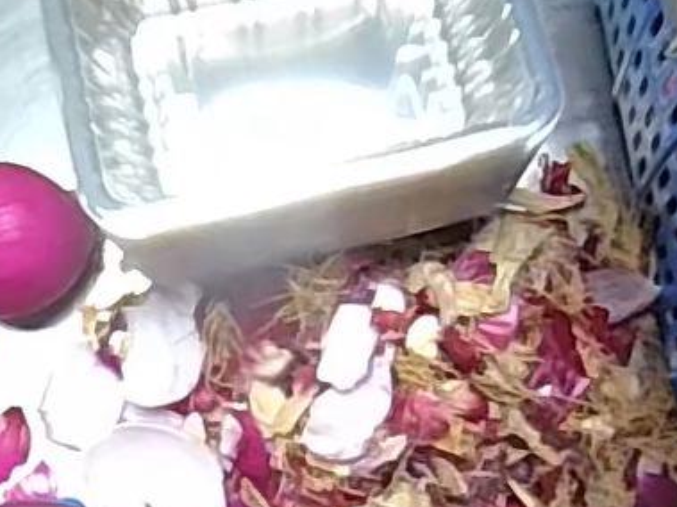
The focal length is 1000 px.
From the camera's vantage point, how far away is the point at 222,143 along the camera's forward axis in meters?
0.44

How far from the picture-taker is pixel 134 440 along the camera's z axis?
45.3 cm

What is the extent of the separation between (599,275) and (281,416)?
0.17m

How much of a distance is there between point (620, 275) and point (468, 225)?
0.257 ft

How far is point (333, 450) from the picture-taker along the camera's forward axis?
0.45 meters

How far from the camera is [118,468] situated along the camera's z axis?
452mm

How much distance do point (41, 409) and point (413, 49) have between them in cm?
24.3

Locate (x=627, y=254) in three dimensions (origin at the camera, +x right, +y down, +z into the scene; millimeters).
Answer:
(138, 0, 484)

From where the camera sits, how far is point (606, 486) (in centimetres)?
47.5

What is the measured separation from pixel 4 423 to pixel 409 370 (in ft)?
0.65

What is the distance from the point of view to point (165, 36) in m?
0.43

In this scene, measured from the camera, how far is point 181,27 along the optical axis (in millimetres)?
431

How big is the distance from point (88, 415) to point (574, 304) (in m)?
0.23

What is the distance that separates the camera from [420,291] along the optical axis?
46.4 centimetres

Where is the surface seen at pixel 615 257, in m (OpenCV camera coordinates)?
(0.133, 0.002, 0.487)

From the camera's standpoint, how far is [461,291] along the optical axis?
0.46 m

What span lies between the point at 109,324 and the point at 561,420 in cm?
21.7

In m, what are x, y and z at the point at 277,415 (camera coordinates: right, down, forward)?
(-0.028, 0.074, 0.462)
